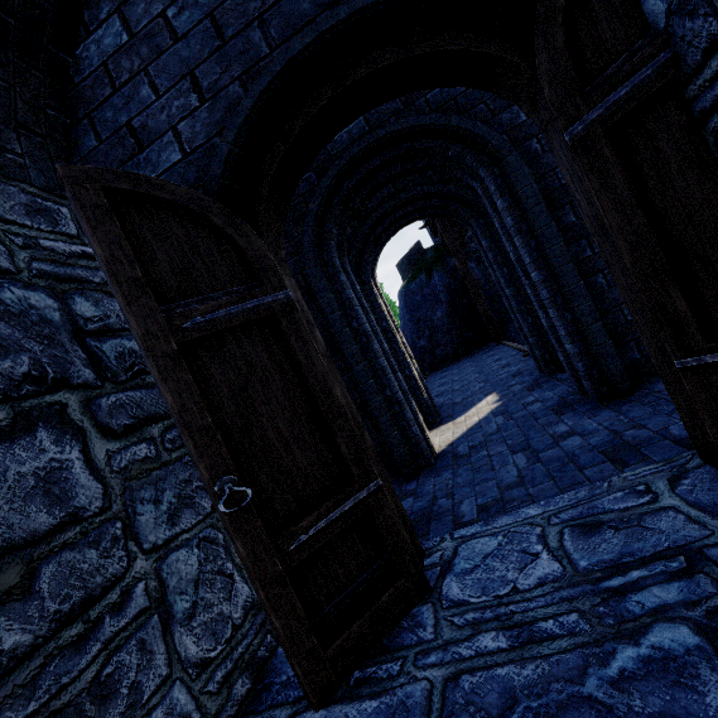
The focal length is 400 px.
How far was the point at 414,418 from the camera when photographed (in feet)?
15.4

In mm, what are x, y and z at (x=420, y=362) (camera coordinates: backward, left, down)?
(-15635, -2403, 163)

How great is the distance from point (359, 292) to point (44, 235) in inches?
122

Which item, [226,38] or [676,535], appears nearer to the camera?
[676,535]

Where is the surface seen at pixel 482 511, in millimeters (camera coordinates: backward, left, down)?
(-2837, -876, 1082)

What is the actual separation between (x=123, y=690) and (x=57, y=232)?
222 centimetres

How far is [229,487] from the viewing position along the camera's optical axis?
5.78 feet

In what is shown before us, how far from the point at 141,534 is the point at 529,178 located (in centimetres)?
402

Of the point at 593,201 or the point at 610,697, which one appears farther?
the point at 593,201

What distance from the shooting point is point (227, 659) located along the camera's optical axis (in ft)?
6.49

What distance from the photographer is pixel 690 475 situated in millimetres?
2168

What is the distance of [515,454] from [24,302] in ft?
11.7

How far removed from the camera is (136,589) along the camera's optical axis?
1.72 meters

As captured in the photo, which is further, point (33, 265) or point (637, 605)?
point (33, 265)

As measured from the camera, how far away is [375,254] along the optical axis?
6.65 meters

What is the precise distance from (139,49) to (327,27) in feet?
3.89

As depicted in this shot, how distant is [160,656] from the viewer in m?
1.69

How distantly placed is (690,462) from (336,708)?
2.25 meters

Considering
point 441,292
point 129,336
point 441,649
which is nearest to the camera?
point 441,649

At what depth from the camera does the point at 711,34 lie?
4.31 feet

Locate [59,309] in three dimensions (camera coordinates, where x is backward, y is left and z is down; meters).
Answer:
(-2.01, 1.50, -0.24)

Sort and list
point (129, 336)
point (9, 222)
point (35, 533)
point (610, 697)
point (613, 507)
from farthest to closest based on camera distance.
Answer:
point (129, 336)
point (613, 507)
point (9, 222)
point (35, 533)
point (610, 697)

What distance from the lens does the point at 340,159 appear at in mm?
4091
